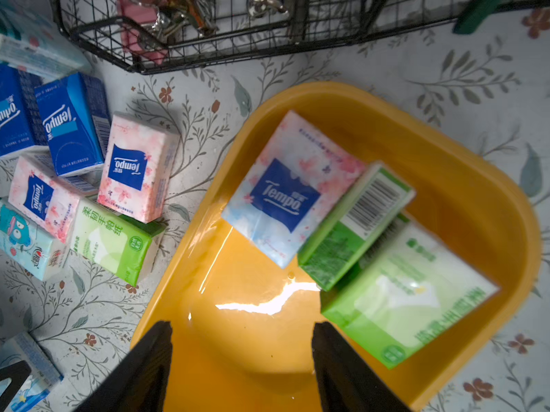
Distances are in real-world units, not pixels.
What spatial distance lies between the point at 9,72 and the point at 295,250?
0.28 meters

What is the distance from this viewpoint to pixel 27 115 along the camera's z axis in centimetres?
18.2

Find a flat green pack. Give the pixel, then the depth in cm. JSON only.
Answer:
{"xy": [410, 292], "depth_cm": 13.8}

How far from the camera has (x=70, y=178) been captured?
199mm

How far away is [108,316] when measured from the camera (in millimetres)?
239

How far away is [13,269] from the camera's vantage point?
24.1 centimetres

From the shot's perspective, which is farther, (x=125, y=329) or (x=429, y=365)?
(x=125, y=329)

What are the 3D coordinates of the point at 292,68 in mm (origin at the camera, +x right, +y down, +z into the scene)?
(13, -104, 189)

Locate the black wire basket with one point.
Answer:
[210,35]

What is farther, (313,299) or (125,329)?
(125,329)

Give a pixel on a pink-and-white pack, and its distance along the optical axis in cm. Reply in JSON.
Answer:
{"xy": [288, 192], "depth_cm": 13.8}

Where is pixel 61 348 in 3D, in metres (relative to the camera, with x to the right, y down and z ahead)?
(-0.259, 0.163, 0.251)

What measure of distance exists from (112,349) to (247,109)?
0.29 m

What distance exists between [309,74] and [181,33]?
0.368 ft

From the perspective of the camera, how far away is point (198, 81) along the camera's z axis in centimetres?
19.5

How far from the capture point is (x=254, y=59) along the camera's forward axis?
0.19m

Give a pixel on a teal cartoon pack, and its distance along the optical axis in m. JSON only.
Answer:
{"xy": [21, 239], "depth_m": 0.198}

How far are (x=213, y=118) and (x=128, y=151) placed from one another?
7.7cm

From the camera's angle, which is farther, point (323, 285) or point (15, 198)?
point (15, 198)

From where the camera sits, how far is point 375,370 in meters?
0.17

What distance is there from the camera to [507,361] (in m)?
0.21
